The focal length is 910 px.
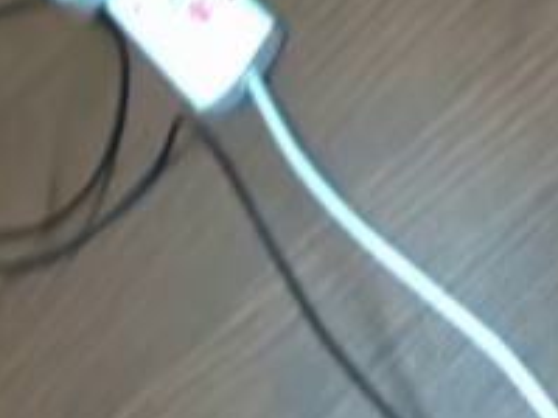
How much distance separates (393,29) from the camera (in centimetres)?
51.1

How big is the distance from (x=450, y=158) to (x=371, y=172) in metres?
0.043

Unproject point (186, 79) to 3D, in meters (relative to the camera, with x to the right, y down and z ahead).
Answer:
(-0.054, -0.075, 0.522)

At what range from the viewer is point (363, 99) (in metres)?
0.510

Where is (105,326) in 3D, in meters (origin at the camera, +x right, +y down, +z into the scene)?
(-0.102, 0.069, 0.535)

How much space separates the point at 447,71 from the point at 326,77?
6.8 centimetres

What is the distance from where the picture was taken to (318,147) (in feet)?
1.683

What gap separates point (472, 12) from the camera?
1.635ft

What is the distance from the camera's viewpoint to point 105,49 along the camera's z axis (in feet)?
1.881

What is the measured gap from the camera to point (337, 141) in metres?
0.510

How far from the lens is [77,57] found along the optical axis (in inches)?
22.79

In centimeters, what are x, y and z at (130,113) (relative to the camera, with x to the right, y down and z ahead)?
(-9.2, -5.9, 55.8)

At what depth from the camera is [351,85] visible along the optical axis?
1.684 feet

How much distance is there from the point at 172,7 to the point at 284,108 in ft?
0.297

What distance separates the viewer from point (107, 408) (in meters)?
0.524

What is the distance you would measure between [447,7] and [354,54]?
2.25 inches
